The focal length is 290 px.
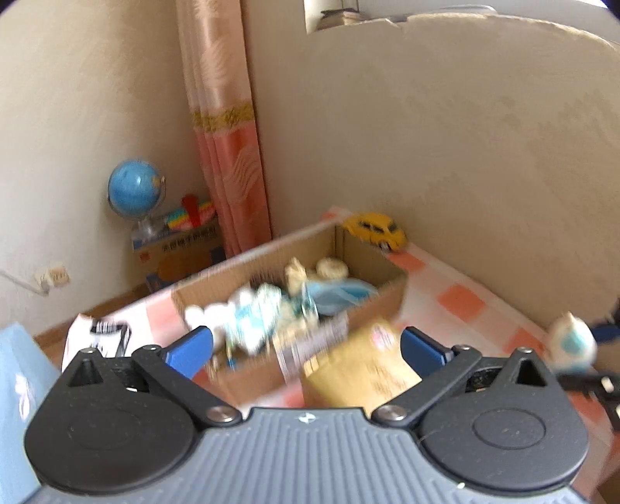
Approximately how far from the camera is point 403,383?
0.643ft

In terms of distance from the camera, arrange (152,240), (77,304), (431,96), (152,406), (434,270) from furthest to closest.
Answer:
(77,304), (152,240), (434,270), (431,96), (152,406)

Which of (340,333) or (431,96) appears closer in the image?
(340,333)

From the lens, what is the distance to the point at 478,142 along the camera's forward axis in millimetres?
287

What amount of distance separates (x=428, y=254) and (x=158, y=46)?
111.6cm

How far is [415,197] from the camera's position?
16.35 inches

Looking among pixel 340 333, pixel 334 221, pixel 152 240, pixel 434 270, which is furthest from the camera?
pixel 152 240

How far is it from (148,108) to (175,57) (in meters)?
0.22

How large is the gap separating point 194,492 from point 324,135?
1.909 feet

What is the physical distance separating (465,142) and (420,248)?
0.19 m

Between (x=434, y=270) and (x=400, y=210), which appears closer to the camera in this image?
(x=434, y=270)

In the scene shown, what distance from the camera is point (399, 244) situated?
0.43m

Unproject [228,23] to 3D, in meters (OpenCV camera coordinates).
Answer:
(-0.202, -0.617, 0.541)

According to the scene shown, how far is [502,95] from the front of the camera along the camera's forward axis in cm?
22.9

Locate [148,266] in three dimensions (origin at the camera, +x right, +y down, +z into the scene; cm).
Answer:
(-54.4, 1.9, 89.8)

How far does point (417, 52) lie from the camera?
0.953 feet

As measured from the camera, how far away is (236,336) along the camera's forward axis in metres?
0.26

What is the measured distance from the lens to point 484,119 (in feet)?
0.87

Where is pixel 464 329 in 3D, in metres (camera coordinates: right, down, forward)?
(0.186, 0.081, 0.298)

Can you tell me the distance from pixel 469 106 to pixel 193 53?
669 mm

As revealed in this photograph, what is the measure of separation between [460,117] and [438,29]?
0.12 metres

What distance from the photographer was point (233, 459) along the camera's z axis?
0.04 m

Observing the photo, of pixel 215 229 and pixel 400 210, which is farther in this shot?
pixel 215 229
